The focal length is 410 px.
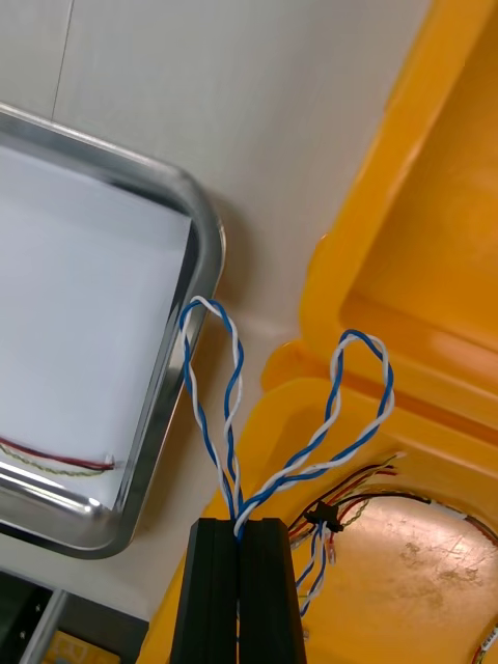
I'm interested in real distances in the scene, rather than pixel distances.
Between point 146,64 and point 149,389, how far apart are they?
173 mm

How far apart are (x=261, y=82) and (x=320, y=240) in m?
0.081

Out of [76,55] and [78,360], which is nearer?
[76,55]

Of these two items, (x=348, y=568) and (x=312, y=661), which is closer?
(x=348, y=568)

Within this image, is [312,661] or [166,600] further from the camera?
[312,661]

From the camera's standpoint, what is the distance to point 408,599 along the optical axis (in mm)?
291

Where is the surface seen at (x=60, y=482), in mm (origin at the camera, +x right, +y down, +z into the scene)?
(-127, 107, 287)

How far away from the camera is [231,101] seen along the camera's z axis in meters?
0.198

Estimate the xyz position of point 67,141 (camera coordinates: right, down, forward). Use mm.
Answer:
(-78, -86, 185)

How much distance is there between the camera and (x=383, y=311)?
0.218 metres

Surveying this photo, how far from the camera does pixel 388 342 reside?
176mm

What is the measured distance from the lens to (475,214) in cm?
20.2

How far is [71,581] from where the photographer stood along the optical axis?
0.329 m

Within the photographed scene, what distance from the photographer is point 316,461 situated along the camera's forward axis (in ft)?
0.847

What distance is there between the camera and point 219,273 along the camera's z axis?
194mm

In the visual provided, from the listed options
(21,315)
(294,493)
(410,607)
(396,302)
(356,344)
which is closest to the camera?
(356,344)

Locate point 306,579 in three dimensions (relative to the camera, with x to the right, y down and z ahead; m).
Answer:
(0.048, 0.179, 0.293)

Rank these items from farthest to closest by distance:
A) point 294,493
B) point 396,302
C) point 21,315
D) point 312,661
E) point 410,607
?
point 312,661, point 410,607, point 294,493, point 21,315, point 396,302

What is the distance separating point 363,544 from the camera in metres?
0.277

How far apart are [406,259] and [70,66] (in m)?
0.195

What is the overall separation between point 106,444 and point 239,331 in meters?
0.120

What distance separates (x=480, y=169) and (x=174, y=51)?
6.19 inches

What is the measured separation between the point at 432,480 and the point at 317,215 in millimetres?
179
